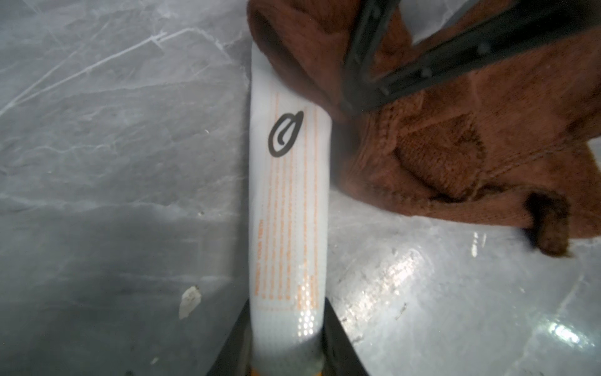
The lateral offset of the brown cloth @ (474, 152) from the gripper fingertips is 4 in to the right.
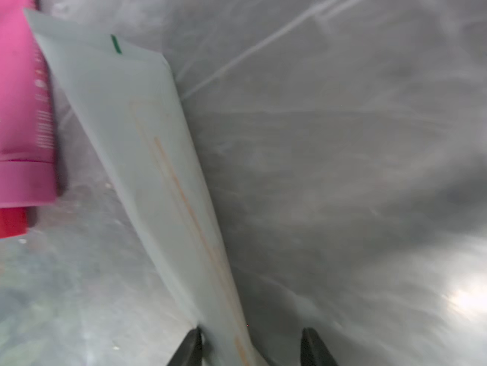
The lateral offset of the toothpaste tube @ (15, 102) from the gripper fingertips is 5 in to the left.
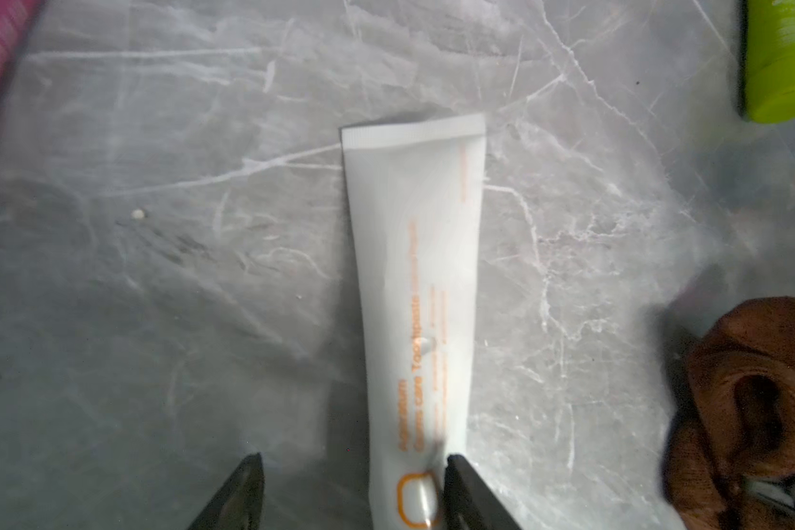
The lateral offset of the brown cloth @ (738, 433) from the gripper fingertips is 7 in to the right.
